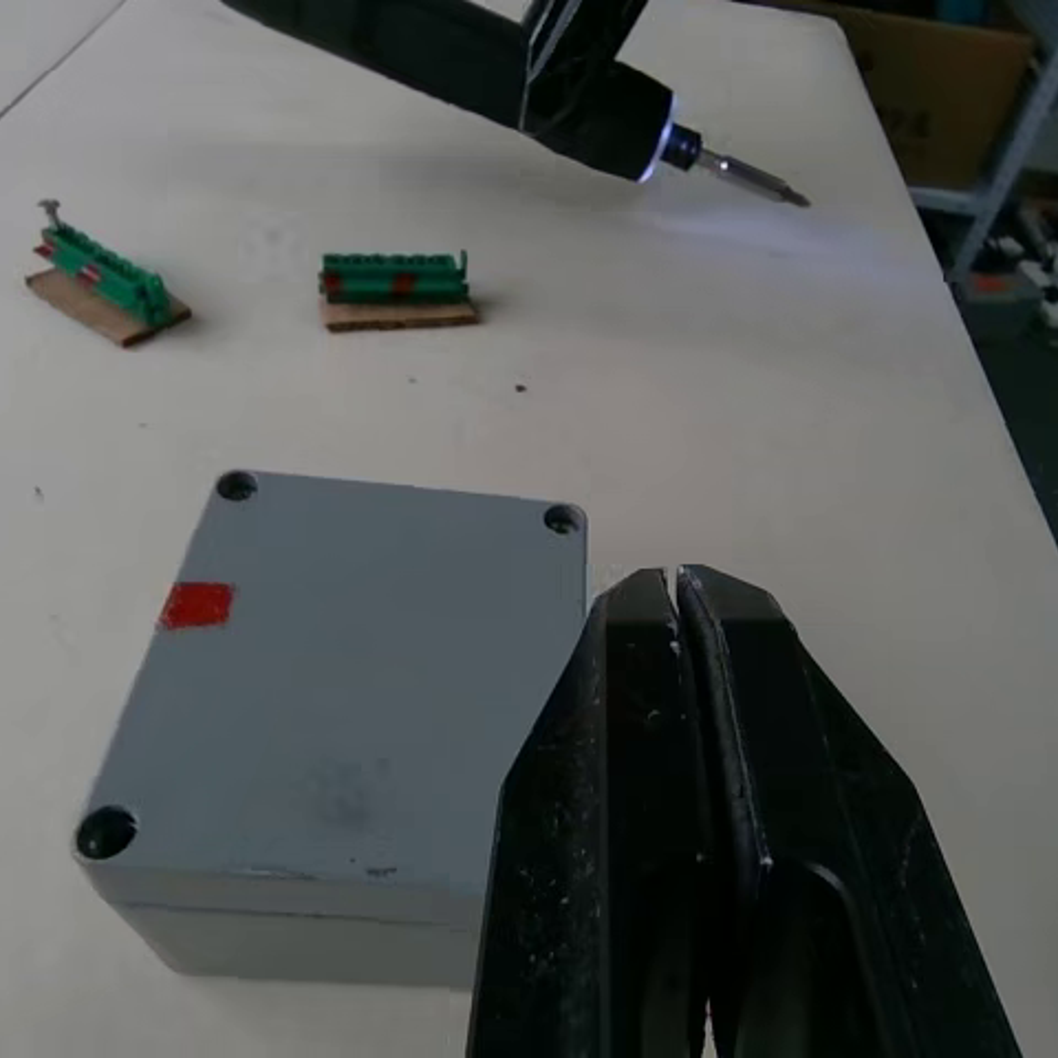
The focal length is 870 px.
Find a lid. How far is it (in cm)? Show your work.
Location: (349, 662)
Endpoints: (311, 914), (356, 484)
Apparent size = √((356 - 311)² + (914 - 484)²) = 432 px
True size ≈ 7.7 cm
Distance = focal length · true size / apparent size = 870 · 7.7 / 432 = 15.5 cm
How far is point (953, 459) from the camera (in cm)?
28.5
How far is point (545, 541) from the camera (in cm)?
16.6
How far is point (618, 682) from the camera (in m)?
0.071
